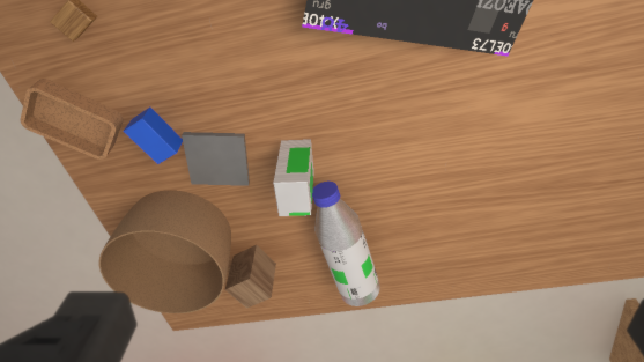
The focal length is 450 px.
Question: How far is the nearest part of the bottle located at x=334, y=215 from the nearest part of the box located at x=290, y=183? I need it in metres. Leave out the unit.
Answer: 0.009

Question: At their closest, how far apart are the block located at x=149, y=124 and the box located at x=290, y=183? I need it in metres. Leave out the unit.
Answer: 0.108

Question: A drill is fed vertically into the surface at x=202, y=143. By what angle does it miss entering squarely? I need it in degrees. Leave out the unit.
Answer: 0

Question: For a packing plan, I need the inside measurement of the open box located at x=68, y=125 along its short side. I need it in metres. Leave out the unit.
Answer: 0.046

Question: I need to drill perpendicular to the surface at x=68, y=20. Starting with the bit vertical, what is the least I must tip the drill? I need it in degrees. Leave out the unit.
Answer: 0

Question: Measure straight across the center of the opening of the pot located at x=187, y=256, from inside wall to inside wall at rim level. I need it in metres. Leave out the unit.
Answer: 0.136

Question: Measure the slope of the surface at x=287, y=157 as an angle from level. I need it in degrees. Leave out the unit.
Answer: 90

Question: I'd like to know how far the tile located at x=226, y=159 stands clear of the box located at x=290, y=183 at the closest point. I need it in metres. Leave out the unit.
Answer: 0.039

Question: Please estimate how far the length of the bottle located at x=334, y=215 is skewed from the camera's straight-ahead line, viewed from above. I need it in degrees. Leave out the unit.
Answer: 18

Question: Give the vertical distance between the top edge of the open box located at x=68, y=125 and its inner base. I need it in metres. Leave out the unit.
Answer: 0.017

